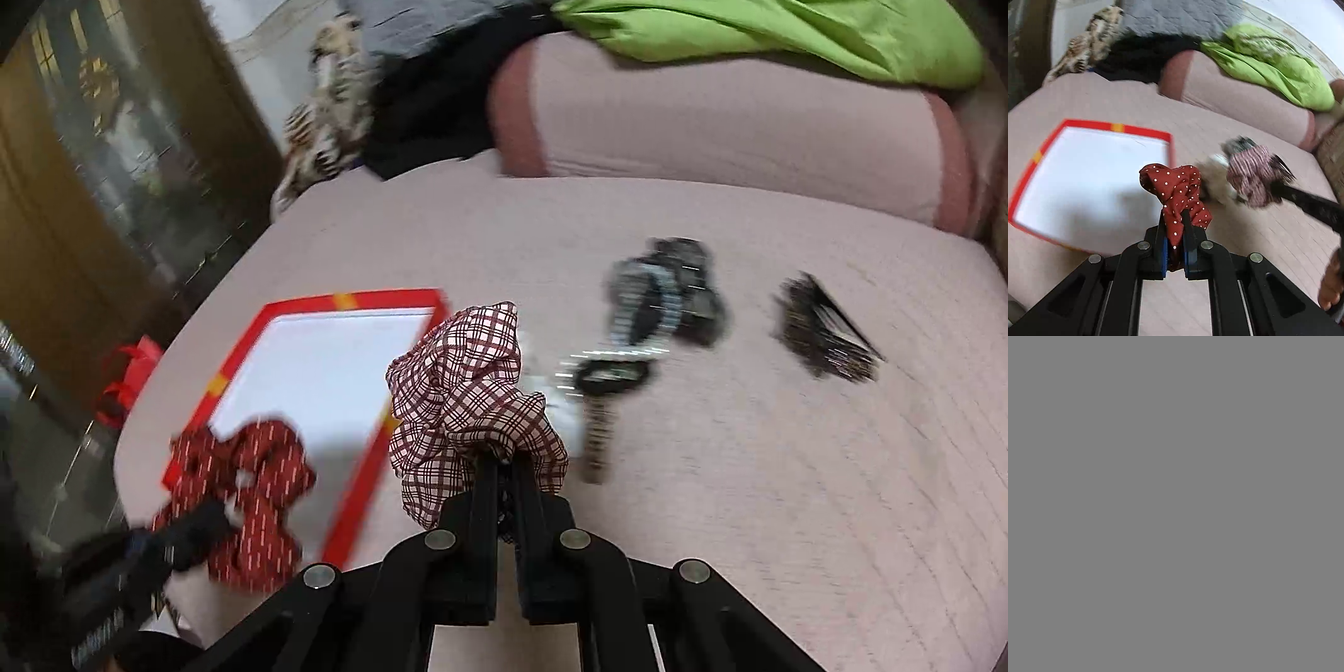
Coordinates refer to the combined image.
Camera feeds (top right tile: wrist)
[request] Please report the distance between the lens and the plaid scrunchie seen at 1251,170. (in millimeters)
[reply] 192 mm
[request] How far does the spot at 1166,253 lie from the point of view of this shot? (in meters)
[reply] 0.078 m
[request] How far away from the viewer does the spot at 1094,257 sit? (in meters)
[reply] 0.064 m
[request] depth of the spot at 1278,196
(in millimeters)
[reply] 171 mm
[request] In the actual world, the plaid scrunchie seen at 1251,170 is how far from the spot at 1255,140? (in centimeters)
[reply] 38.9 cm
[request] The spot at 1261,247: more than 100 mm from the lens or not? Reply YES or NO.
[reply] YES
